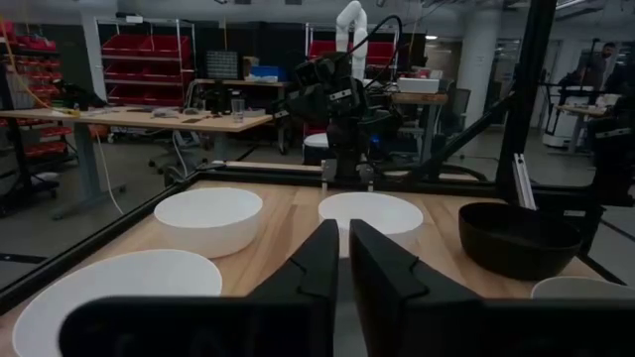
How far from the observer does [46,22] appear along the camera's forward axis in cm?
414.5

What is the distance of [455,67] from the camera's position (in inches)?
171.08

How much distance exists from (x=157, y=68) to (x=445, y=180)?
453.9 centimetres

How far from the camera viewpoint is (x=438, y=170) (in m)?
0.751

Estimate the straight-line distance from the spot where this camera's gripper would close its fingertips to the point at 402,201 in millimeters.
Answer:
409

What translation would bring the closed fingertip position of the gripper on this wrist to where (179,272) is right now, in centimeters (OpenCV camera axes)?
(-16.2, 7.9, 23.6)

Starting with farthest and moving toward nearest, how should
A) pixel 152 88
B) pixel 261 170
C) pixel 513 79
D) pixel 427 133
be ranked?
1. pixel 152 88
2. pixel 427 133
3. pixel 261 170
4. pixel 513 79

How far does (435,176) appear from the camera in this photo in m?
0.761

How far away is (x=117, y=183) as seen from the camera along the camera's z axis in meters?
3.063

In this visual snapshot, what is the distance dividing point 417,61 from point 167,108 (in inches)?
99.79

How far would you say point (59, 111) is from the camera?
7.565 ft

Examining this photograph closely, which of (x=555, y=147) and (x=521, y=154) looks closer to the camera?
(x=521, y=154)

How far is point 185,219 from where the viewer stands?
49.6 centimetres

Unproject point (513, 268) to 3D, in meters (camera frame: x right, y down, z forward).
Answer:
(0.258, 0.115, 0.424)

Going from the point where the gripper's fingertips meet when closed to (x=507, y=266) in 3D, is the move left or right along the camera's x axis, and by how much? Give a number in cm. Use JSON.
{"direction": "right", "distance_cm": 24.1}

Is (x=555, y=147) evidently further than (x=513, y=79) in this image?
Yes

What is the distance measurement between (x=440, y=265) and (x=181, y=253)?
1.110 ft

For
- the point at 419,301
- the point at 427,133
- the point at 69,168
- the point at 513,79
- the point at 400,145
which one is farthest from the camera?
the point at 69,168

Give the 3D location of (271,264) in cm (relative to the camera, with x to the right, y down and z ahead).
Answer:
(-6.6, 11.3, 43.7)

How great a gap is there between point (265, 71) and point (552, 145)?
3908 millimetres

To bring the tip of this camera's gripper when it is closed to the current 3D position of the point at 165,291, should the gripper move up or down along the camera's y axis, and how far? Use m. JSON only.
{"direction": "down", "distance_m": 0.098}

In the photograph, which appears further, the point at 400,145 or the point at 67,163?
the point at 67,163

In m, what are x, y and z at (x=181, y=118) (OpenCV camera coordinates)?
(-0.965, -0.440, 2.229)

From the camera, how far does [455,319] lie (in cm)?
4.3

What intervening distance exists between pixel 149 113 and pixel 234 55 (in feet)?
5.415

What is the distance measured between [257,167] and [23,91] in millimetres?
2713

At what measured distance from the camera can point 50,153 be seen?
3.099m
